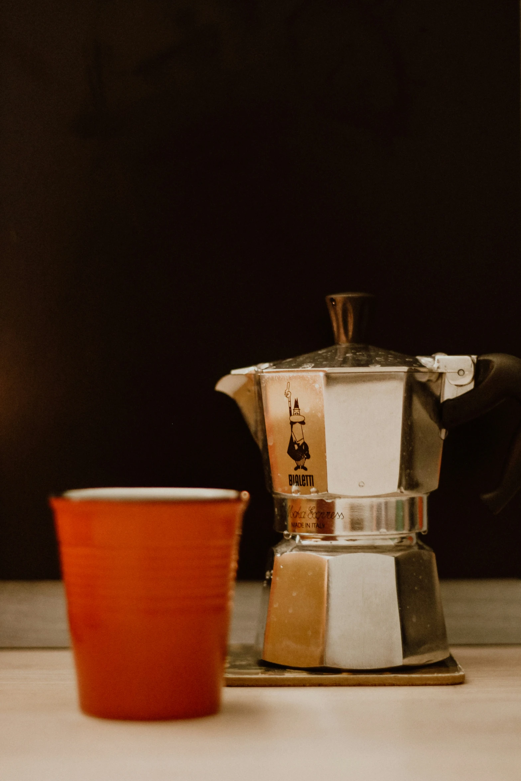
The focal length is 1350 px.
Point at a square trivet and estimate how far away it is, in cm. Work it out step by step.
Position in the image: (285, 676)
Edge pixels: (226, 669), (463, 676)
Span in the image = sqrt((463 - 226)**2 + (676 - 669)**2) = 237 px
True span ~ 8.7 cm
Distance from the camera = focal length * true span / span in the image = 1350 * 8.7 / 237 = 49.6 cm
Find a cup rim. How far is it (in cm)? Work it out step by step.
Position in the image: (151, 495)
Edge pixels: (61, 495), (244, 492)
Span in the image = sqrt((244 - 61)**2 + (495 - 492)**2) = 183 px
True span ~ 6.0 cm
Distance from the camera = focal length * true span / span in the image = 1350 * 6.0 / 183 = 44.3 cm
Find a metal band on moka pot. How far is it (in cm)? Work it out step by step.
Position in the image: (350, 515)
Edge pixels: (275, 515), (426, 517)
Span in the image = sqrt((426 - 275)**2 + (517 - 515)**2) = 151 px
True span ~ 5.7 cm
Distance from the camera = focal length * true span / span in the image = 1350 * 5.7 / 151 = 51.0 cm
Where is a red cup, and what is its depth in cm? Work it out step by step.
Position in the image: (149, 596)
Edge pixels: (149, 488), (149, 718)
Span in the image = 718 - 488 = 230 px
True span ~ 7.2 cm
Distance from the camera = focal length * true span / span in the image = 1350 * 7.2 / 230 = 42.3 cm
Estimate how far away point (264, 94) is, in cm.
59.7
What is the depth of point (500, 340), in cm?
59.1
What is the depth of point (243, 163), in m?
0.596
